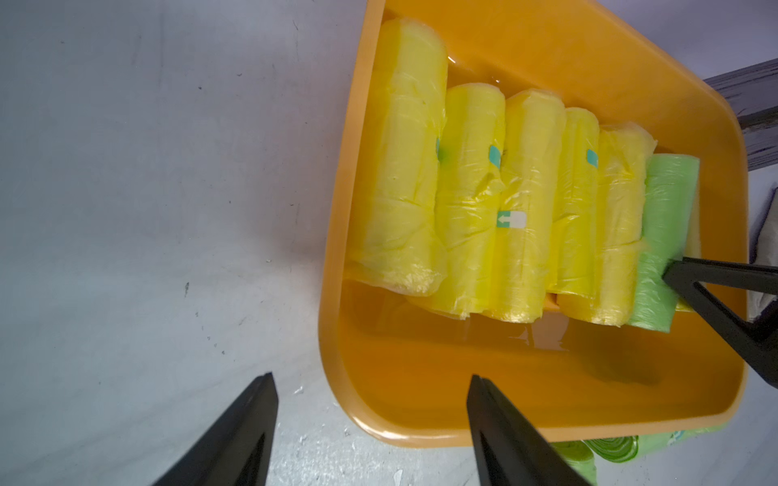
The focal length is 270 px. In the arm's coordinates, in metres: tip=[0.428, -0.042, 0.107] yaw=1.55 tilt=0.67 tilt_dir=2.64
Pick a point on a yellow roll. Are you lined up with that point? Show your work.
Yellow roll: at (395, 255)
Going straight down, the gripper lands at: (337, 339)
Error right in the picture ≈ 0.016 m
Error up in the picture ≈ 0.047 m
Picture right, in the arm's axes = (cos(yaw), sin(yaw)) = (cos(1.55), sin(1.55)) = (0.021, 1.000)
Picture up, in the arm's axes = (-sin(yaw), cos(yaw)) = (-1.000, 0.021)
Move = error right · picture right + error up · picture up = 0.016 · (0.021, 1.000) + 0.047 · (-1.000, 0.021) = (-0.047, 0.017) m
Target = tip + move = (0.428, -0.042) + (-0.047, 0.017) = (0.381, -0.025) m
Distance to move = √((-0.047)² + 0.017²) = 0.050 m
Lined up (within 0.02 m)? 0.050 ≥ 0.02, so no
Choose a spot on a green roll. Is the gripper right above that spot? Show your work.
Green roll: at (671, 171)
Going straight down, the gripper lands at: (337, 339)
Error right in the picture ≈ 0.244 m
Error up in the picture ≈ 0.113 m
Picture right, in the arm's axes = (cos(yaw), sin(yaw)) = (cos(1.55), sin(1.55)) = (0.021, 1.000)
Picture up, in the arm's axes = (-sin(yaw), cos(yaw)) = (-1.000, 0.021)
Move = error right · picture right + error up · picture up = 0.244 · (0.021, 1.000) + 0.113 · (-1.000, 0.021) = (-0.108, 0.246) m
Target = tip + move = (0.428, -0.042) + (-0.108, 0.246) = (0.320, 0.204) m
Distance to move = √((-0.108)² + 0.246²) = 0.269 m
Lined up (within 0.02 m)? 0.269 ≥ 0.02, so no
